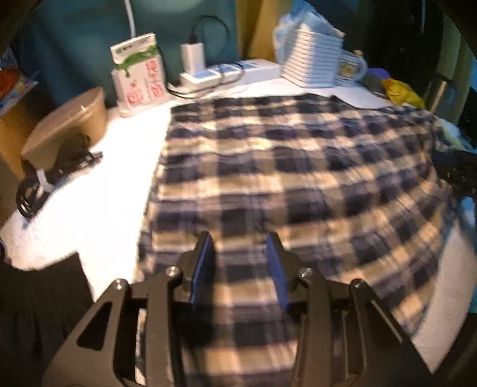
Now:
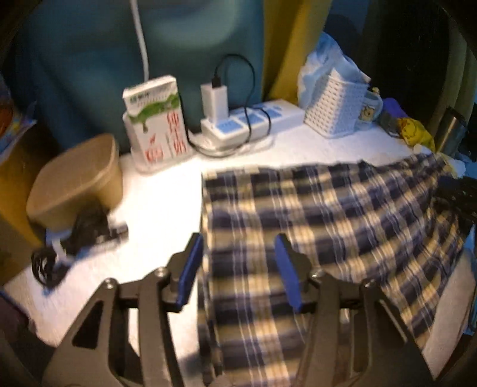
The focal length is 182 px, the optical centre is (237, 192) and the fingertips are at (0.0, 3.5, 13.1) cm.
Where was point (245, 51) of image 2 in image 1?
[219, 13]
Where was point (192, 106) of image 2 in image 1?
[173, 63]
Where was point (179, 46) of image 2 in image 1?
[160, 12]
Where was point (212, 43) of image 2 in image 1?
[188, 6]
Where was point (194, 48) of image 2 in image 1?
[173, 12]
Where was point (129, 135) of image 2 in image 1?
[115, 87]
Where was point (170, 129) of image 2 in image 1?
[148, 74]
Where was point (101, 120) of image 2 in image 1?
[93, 76]
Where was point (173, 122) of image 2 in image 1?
[151, 68]
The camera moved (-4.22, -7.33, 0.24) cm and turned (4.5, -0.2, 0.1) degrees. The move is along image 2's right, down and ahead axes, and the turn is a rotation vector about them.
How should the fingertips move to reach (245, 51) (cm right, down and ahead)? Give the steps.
Match in image 1: (219, 13)
Lens distortion: too large to triangulate
Estimated depth ≈ 20.5 cm
Right of the camera ≈ 1.1 cm
Down from the camera ≈ -20.3 cm
From the fingertips = (right, down, depth) − fingertips = (1.1, -20.3, 20.5) − (0.0, 3.5, 13.1) = (1.1, -23.8, 7.4) cm
Between the fingers? no
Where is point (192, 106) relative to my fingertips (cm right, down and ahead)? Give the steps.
Match in image 1: (173, 63)
Lens distortion: too large to triangulate
Estimated depth ≈ 26.5 cm
Right of the camera ≈ -7.3 cm
Down from the camera ≈ -13.9 cm
From the fingertips = (right, down, depth) − fingertips = (-7.3, -13.9, 26.5) − (0.0, 3.5, 13.1) = (-7.3, -17.4, 13.4) cm
Between the fingers? no
